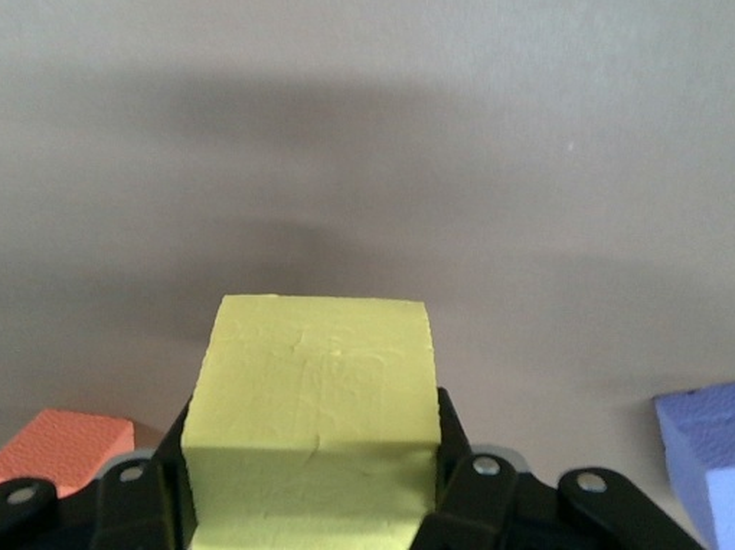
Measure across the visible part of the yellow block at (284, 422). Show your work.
Real span ≈ 5.6 cm
Endpoints: (186, 422), (438, 422)
Span in the image = 438 − 186 = 252 px
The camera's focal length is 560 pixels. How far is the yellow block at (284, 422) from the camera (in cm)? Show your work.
Depth = focal length × real span ÷ span in the image = 560 × 5.6 ÷ 252 = 12.4 cm
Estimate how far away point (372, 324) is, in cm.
14.5
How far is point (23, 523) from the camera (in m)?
0.098
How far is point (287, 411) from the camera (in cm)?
12.5
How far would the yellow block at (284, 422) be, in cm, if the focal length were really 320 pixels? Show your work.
Depth = focal length × real span ÷ span in the image = 320 × 5.6 ÷ 252 = 7.1 cm
